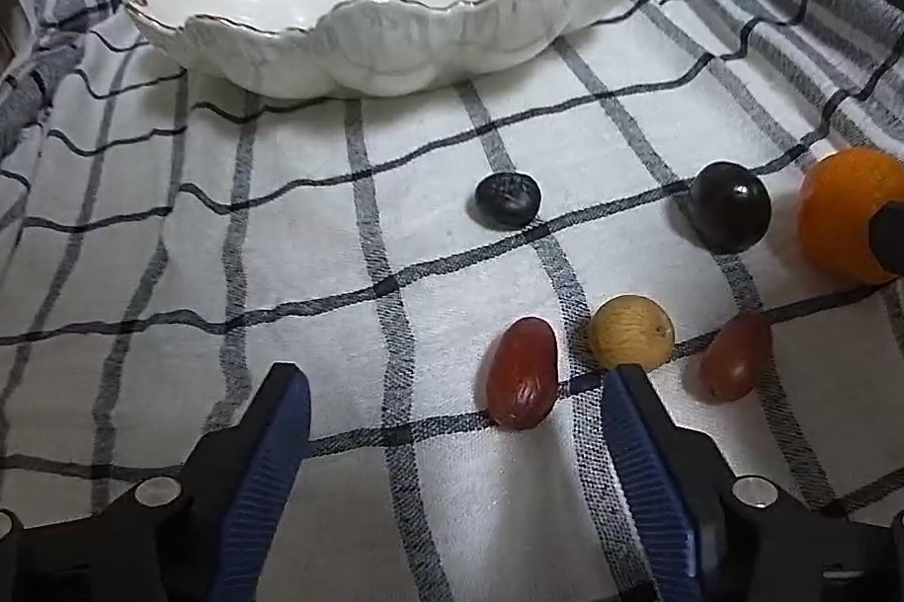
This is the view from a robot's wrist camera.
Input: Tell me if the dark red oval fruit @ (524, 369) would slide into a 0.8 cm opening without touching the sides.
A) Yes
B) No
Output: B)
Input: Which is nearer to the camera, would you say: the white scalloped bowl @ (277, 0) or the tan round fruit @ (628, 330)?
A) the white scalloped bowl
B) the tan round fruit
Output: B)
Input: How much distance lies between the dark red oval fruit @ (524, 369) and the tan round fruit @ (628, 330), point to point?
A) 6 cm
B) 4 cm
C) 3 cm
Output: C)
